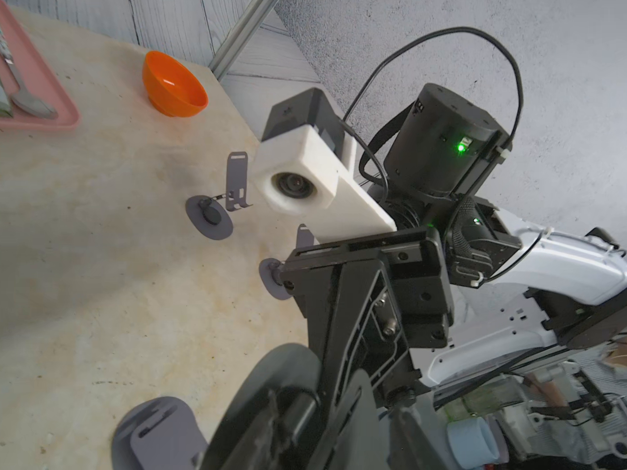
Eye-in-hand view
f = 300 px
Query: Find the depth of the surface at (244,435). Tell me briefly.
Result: Estimated at 7.7 centimeters.
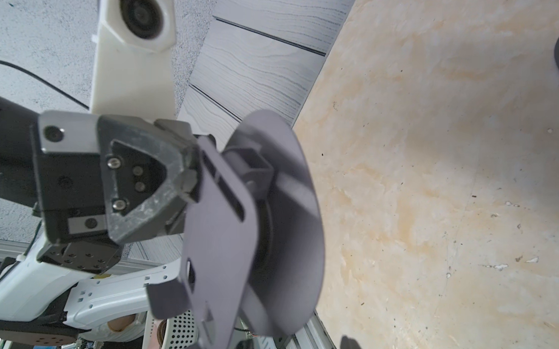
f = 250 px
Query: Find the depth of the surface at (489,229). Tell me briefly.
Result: Estimated at 20.9 centimeters.
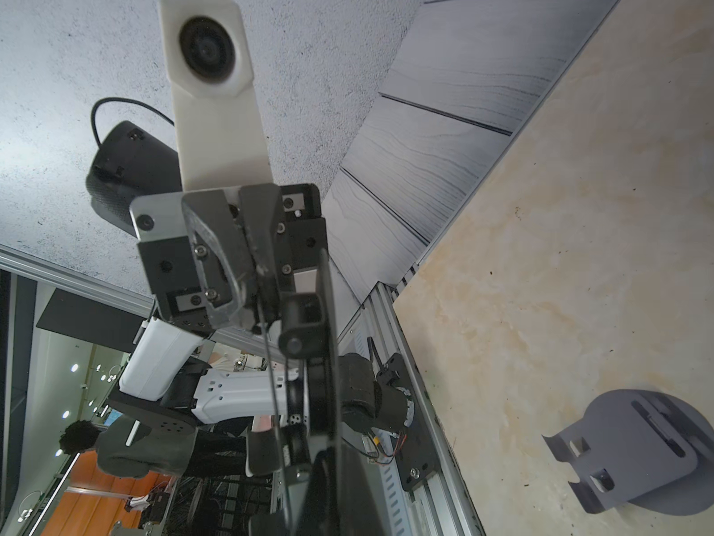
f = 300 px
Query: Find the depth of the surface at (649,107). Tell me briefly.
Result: Estimated at 34.6 centimeters.
